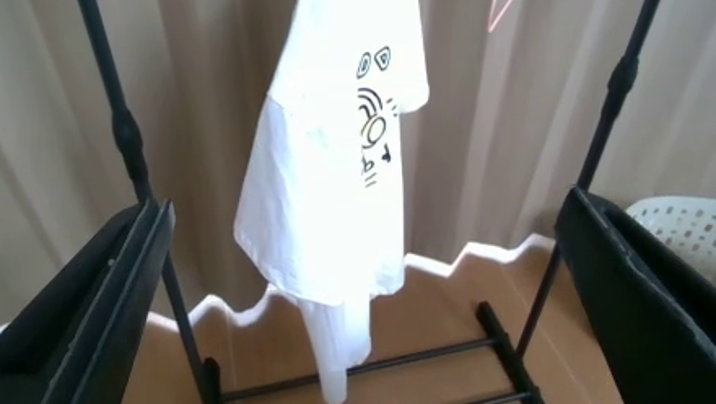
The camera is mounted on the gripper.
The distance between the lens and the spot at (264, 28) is 3.3 ft.
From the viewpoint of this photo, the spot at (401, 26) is 2.5 ft away.
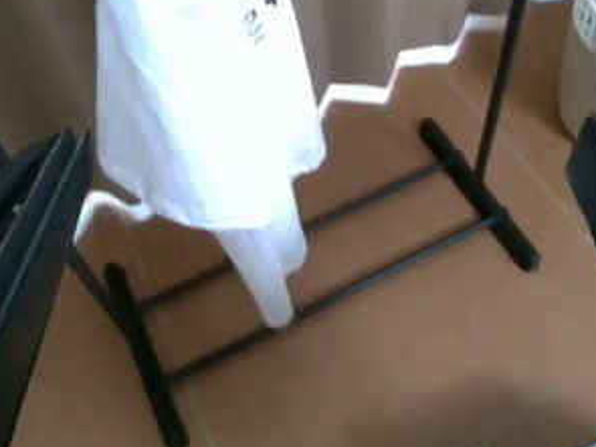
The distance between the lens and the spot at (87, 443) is 4.0 ft.
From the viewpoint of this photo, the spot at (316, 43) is 4.6 ft away.
